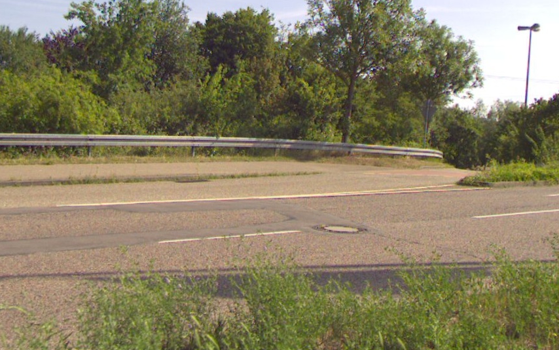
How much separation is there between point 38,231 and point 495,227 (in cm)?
614

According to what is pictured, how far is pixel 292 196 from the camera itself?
12463mm

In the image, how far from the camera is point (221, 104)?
27.0 m

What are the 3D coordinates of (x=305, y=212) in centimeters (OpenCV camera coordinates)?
(37, 55, 1020)

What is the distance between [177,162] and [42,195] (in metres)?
7.32

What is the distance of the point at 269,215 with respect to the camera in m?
9.63

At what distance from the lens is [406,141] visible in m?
34.2

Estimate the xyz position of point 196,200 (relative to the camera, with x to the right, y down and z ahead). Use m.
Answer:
(-1.42, 0.42, 10.78)

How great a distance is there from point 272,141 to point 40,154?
30.9ft

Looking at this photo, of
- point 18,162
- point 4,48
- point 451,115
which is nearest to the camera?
point 18,162

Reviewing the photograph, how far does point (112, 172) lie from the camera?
1492cm

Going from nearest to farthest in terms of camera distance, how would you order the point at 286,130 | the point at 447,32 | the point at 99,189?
the point at 99,189
the point at 286,130
the point at 447,32

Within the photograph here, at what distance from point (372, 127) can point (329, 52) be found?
8.54m

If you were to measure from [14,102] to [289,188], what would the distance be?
30.4 feet

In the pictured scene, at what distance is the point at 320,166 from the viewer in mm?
21450

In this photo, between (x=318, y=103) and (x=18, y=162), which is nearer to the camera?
(x=18, y=162)

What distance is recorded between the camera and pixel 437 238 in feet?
26.6

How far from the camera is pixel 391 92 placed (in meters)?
47.2

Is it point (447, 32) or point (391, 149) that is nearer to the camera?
point (391, 149)

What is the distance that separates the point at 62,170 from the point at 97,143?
15.2 feet

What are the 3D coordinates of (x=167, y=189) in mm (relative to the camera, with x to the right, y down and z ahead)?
(-2243, 274, 12655)

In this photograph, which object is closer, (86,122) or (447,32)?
(86,122)

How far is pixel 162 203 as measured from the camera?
10.4 metres
